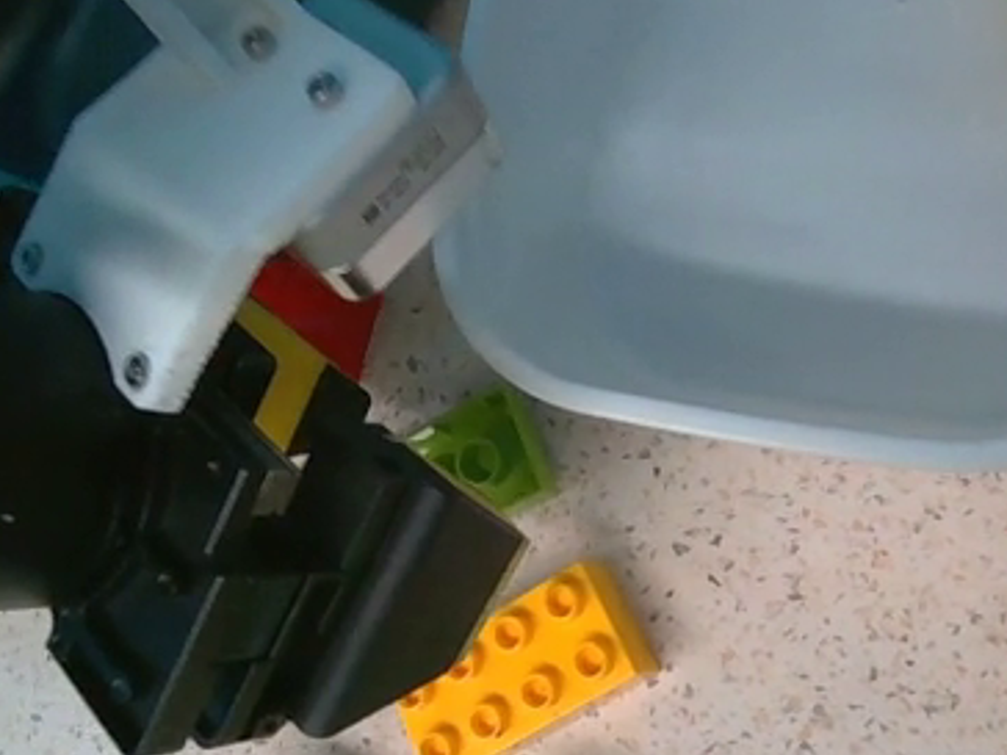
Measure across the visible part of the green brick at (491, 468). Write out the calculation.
True size ≈ 3.2 cm
Edges: (460, 405), (512, 509)
Size in pixels = √((512 - 460)² + (509 - 405)²) = 116 px
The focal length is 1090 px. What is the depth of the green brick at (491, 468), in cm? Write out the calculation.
Distance from the camera = focal length × true size / size in pixels = 1090 × 3.2 / 116 = 30.1 cm
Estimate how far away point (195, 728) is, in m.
0.199
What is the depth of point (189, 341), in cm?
17.0
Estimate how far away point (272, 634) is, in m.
0.196
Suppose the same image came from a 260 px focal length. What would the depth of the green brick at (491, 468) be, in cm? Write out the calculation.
Distance from the camera = focal length × true size / size in pixels = 260 × 3.2 / 116 = 7.2 cm
